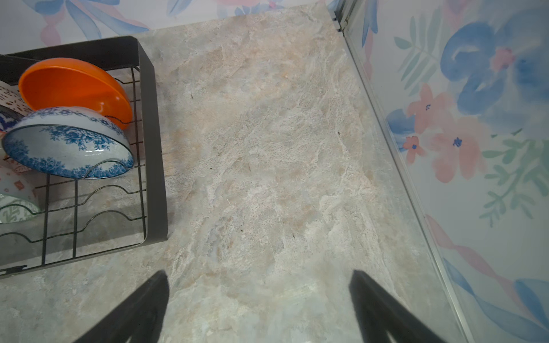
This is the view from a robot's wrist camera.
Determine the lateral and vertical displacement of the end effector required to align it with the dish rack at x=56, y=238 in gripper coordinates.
Go 12.0 inches to the left and 4.7 inches down.
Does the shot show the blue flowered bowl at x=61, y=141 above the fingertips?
Yes.
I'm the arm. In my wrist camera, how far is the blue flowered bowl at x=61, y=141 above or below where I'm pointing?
I'd say 0.2 inches up.
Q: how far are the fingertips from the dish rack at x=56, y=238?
I'd put it at 14.1 inches.
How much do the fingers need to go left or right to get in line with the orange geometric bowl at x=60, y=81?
About 10.4 inches to the left, I think.
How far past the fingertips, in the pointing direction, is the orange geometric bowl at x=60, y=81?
The orange geometric bowl at x=60, y=81: 8.2 inches.
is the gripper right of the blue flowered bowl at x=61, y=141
yes
